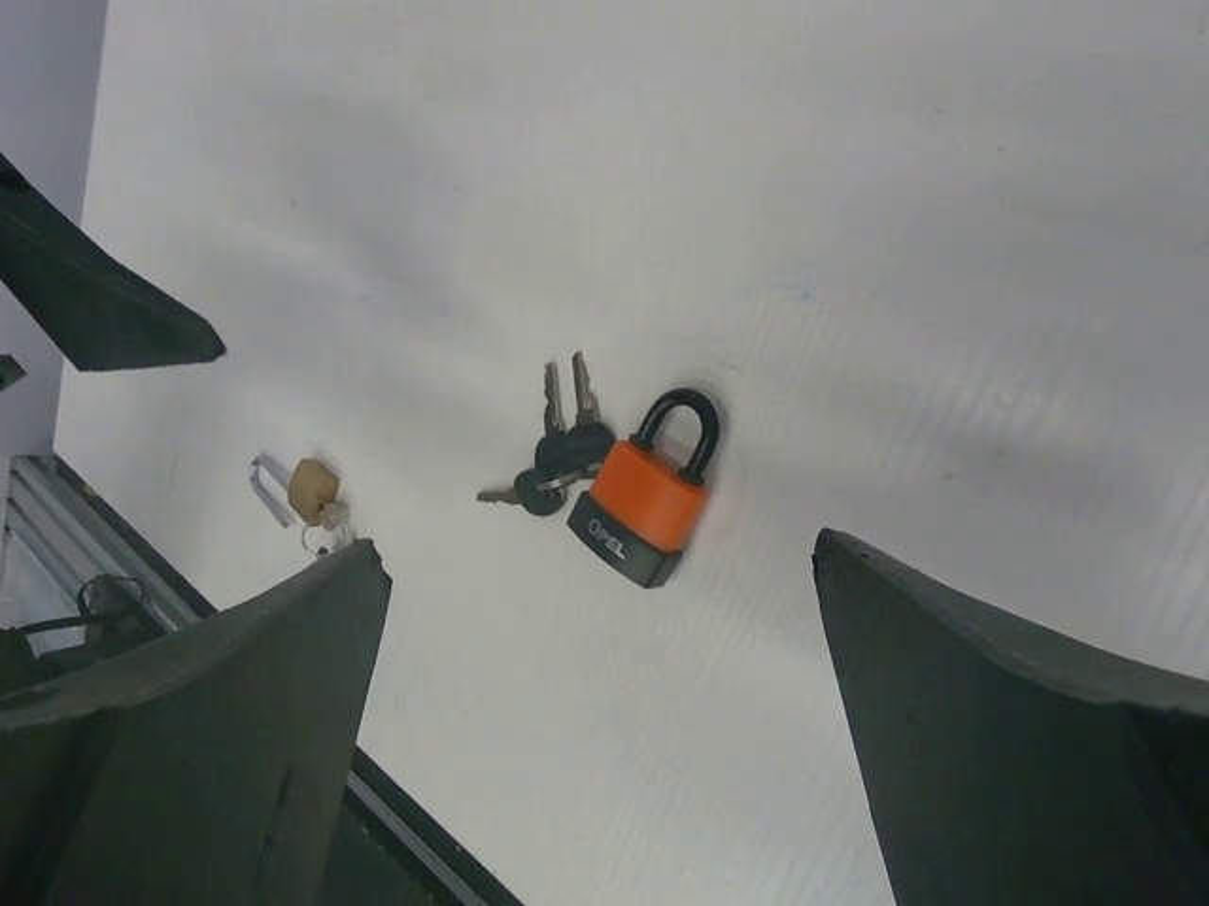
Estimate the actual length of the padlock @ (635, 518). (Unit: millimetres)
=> 71 millimetres
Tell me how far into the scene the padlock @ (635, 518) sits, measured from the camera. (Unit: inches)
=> 10.9 inches
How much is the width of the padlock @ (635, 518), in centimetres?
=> 4.3 centimetres
